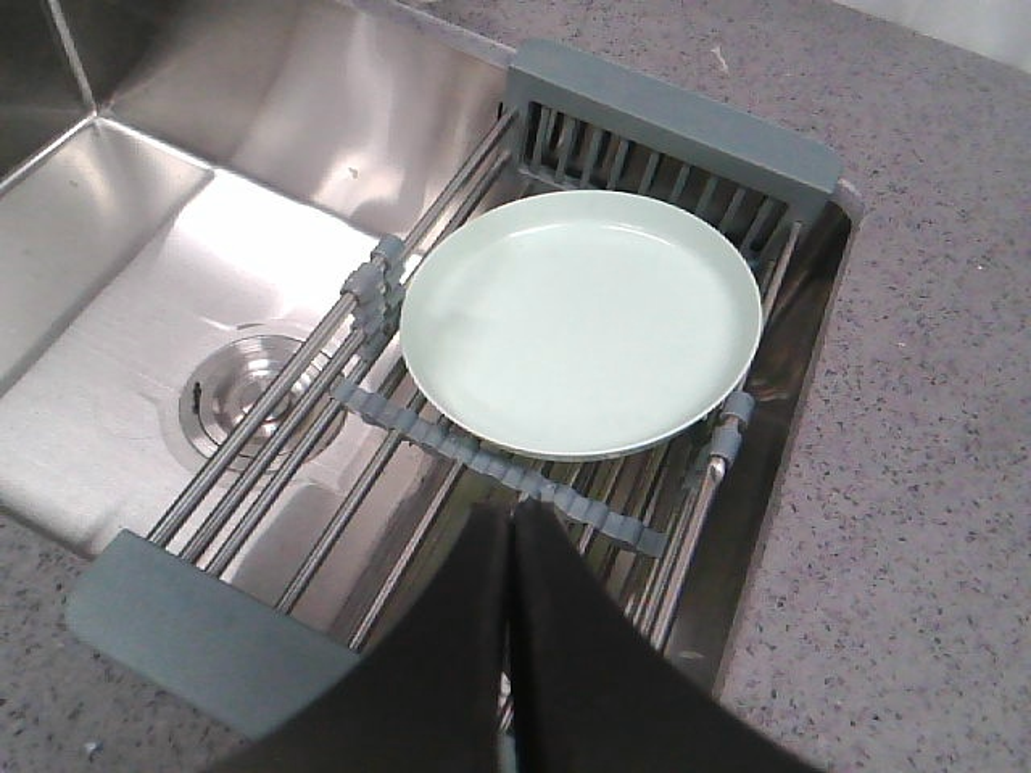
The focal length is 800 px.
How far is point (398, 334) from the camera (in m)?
0.426
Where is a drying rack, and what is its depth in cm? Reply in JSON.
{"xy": [582, 121], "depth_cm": 46.4}
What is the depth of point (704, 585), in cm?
30.7
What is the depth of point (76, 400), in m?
0.537
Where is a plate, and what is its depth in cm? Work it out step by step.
Location: (577, 322)
Opposite edges: (400, 326), (761, 326)
Size in pixels = 761 - 400 = 361 px
True size ≈ 17.8 cm
Distance from the camera = focal length × true size / size in pixels = 800 × 17.8 / 361 = 39.4 cm
